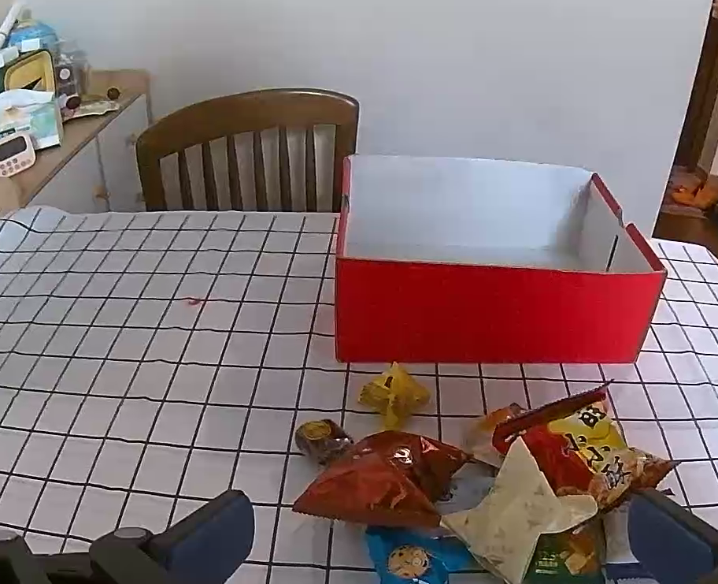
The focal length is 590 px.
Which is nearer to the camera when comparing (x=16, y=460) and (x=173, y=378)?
(x=16, y=460)

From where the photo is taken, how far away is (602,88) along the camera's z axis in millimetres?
1256

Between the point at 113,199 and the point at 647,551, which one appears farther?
the point at 113,199

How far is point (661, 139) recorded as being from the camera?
52.00 inches

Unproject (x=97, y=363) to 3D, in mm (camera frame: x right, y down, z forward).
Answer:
(-248, 61, 515)

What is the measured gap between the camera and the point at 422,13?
1183mm

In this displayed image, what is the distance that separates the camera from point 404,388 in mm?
441

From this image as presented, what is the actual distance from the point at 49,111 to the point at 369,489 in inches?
34.88

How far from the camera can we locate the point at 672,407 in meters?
0.470

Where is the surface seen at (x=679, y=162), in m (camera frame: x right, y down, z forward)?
(1.777, -0.777, 2.939)

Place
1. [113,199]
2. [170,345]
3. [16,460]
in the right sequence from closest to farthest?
[16,460] < [170,345] < [113,199]

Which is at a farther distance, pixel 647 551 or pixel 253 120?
pixel 253 120

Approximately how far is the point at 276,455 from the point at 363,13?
1050 millimetres

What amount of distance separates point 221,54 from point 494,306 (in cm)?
103.1

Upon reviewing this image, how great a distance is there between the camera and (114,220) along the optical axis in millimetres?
741

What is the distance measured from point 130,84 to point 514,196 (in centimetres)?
96.6

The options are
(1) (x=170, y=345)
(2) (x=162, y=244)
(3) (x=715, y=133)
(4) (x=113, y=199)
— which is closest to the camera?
(1) (x=170, y=345)

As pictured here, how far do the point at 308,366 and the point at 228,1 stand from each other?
3.242 feet

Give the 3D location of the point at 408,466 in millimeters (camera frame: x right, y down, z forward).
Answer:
(30, 107, 351)

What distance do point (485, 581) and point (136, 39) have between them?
1.299m

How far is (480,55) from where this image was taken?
4.035ft

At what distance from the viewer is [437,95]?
1.290 m

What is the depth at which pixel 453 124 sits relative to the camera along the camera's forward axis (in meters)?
1.331
